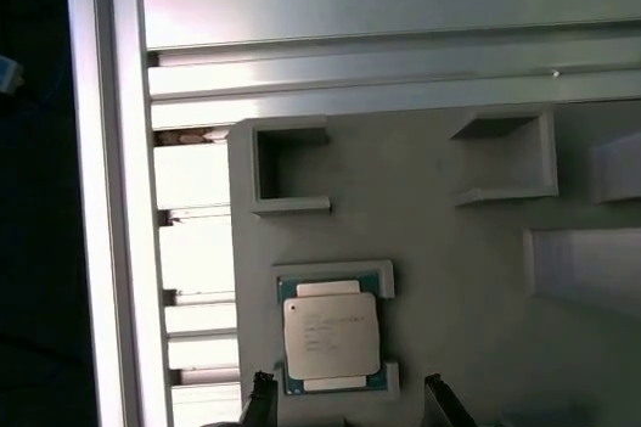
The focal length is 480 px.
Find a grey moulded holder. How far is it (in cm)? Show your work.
Location: (270, 140)
Edges: (277, 118), (284, 214)
Span in the image = sqrt((284 - 277)^2 + (214 - 118)^2) = 96 px
Actual span: about 3.9 cm
Depth = focal length * actual span / span in the image = 480 * 3.9 / 96 = 19.5 cm
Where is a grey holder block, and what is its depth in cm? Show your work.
Location: (524, 168)
Edges: (500, 112), (507, 199)
Span in the image = sqrt((507 - 500)^2 + (199 - 112)^2) = 87 px
Actual span: about 3.6 cm
Depth = focal length * actual span / span in the image = 480 * 3.6 / 87 = 19.9 cm
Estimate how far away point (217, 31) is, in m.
0.235
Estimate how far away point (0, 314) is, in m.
1.034
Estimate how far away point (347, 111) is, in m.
0.236
